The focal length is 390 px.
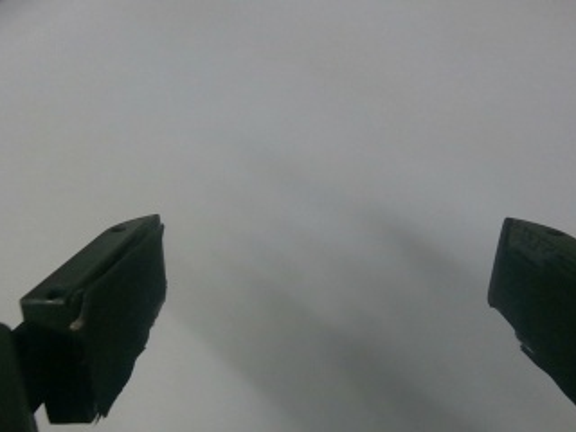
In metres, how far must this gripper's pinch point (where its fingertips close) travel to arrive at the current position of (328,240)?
0.082

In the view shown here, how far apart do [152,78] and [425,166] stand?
0.600 feet

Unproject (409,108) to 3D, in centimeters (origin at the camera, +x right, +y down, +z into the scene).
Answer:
(7.1, -6.2, 22.7)

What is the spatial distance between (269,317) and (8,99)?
0.769 ft

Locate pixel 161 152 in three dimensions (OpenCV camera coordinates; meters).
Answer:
(-0.074, -0.037, 0.228)

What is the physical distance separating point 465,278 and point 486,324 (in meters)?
0.022

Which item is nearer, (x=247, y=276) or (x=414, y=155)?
(x=247, y=276)

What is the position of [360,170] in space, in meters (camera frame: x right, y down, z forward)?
(0.039, -0.025, 0.211)

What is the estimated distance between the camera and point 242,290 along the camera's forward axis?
185 mm

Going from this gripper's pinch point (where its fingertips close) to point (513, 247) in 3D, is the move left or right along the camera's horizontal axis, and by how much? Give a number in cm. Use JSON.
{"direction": "right", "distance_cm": 3.9}

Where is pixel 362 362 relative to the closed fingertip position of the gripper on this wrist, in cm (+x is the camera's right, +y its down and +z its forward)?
(2.3, 5.6, 5.3)

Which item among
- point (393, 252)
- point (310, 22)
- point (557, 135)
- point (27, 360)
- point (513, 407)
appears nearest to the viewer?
point (27, 360)

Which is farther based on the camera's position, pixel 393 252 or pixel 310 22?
pixel 310 22

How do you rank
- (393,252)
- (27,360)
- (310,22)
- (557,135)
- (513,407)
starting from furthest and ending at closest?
(310,22), (557,135), (393,252), (513,407), (27,360)

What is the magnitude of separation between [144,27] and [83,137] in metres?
0.102

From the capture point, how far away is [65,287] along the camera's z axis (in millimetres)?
63

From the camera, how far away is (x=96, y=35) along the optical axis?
0.285 metres

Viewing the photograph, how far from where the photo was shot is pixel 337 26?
26.7 centimetres

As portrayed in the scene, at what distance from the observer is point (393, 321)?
0.172m

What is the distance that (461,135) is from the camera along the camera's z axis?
8.47 inches

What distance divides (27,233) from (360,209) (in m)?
0.179

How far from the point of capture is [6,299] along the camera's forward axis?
19.4cm

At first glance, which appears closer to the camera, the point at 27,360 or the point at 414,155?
the point at 27,360

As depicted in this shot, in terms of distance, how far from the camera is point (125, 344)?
0.243 ft

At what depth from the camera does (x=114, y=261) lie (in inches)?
2.86

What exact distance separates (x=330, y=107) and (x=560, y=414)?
0.600ft

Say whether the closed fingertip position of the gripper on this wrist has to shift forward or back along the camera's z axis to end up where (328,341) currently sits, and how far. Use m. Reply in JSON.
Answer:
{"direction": "forward", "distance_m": 0.059}
